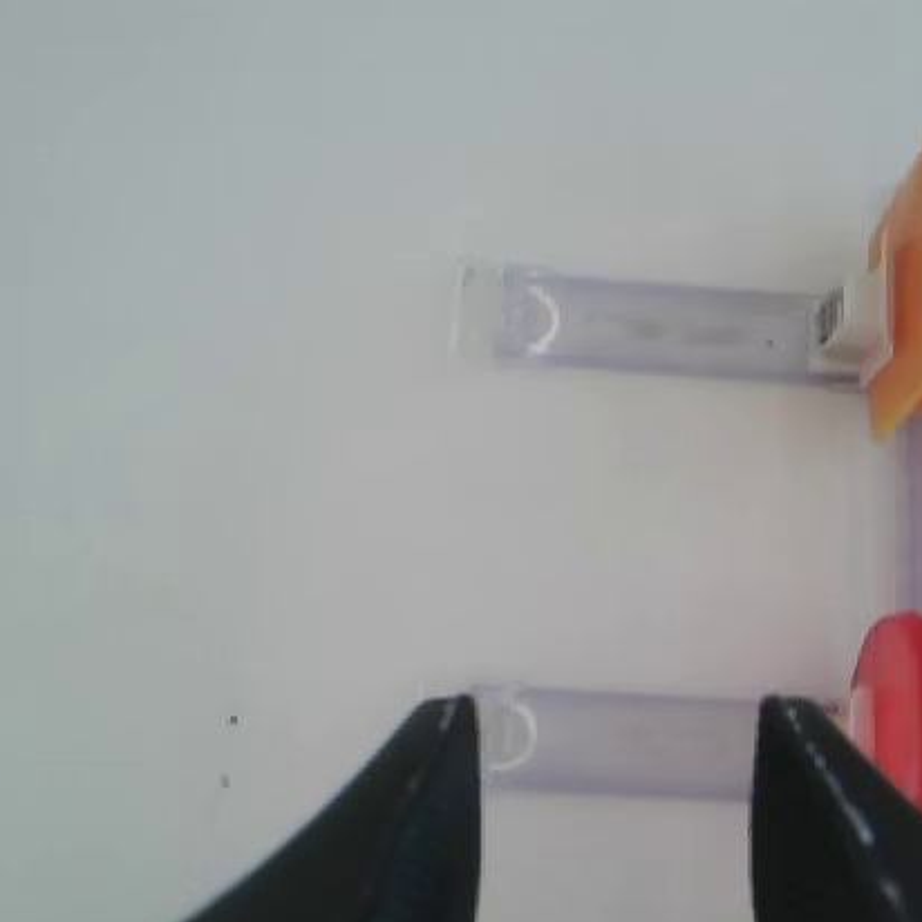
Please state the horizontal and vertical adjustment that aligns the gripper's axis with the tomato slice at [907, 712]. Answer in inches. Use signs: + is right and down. [3.4, 4.1]
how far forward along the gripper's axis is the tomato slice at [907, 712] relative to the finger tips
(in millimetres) 167
